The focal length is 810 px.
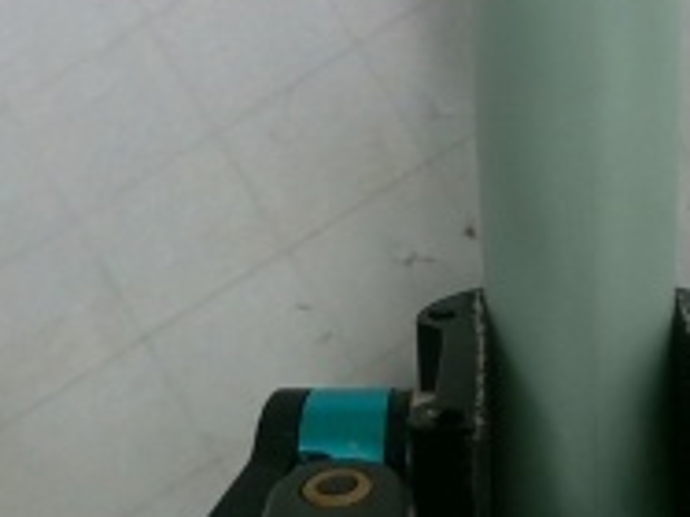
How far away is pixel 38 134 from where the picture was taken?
0.13 metres

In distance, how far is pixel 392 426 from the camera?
0.07 m

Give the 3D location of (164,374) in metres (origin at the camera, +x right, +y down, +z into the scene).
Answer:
(-0.025, 0.017, 0.120)

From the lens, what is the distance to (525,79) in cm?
8.2

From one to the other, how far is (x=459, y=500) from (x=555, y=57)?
45 mm

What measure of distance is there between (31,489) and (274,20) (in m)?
0.08

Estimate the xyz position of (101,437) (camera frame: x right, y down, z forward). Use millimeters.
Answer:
(-34, 26, 121)

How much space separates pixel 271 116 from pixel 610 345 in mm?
65

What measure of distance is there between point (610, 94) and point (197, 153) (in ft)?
0.21

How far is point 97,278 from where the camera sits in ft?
0.41

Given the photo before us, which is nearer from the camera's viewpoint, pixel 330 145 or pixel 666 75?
pixel 666 75

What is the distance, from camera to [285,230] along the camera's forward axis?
119 millimetres

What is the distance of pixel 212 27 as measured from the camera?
0.409 feet

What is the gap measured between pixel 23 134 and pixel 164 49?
0.02 metres

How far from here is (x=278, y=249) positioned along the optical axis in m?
0.12

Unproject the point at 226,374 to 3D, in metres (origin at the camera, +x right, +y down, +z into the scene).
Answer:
(-0.016, 0.017, 0.118)

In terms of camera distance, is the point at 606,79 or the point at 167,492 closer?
the point at 606,79

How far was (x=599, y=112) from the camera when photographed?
0.259ft

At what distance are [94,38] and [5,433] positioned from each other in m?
0.06

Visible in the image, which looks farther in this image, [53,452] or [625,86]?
[53,452]

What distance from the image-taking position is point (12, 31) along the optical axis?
0.13 m
